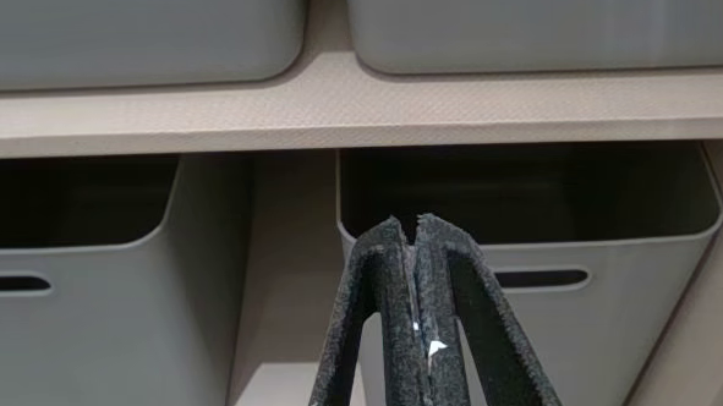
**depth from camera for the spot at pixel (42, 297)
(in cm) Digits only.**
57.4

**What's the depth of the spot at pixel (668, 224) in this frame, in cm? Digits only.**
56.9

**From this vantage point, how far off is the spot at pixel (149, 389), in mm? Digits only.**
678

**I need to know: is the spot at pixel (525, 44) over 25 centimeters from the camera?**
Yes.

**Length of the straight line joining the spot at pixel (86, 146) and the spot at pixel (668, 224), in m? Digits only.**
0.396

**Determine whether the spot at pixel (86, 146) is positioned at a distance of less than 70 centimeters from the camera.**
Yes.

